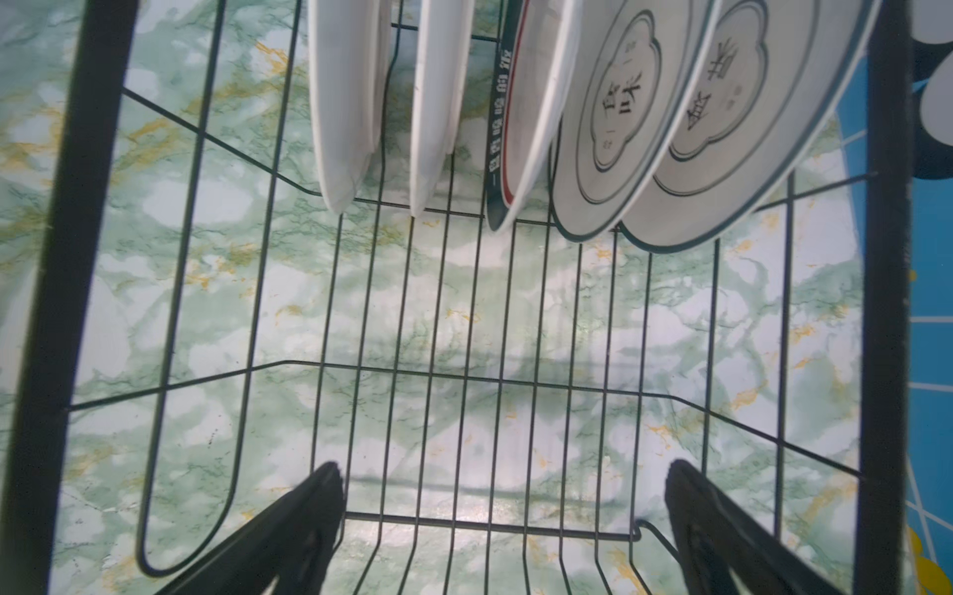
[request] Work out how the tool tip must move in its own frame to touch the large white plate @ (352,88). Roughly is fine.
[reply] In gripper coordinates, the offset from the fingertips to the large white plate @ (352,88) is 71 mm to the left, 98 mm up and 121 mm forward.
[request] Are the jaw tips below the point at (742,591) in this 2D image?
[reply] No.
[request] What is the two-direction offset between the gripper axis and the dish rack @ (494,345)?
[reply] Aligning the claw with the dish rack @ (494,345) in the gripper's frame takes 2 mm to the left and 68 mm down.
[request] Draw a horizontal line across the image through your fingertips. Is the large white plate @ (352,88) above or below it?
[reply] In the image, the large white plate @ (352,88) is above the fingertips.
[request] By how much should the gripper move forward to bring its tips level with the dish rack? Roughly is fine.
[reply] For the fingertips to be even with the dish rack, the arm must advance 158 mm.
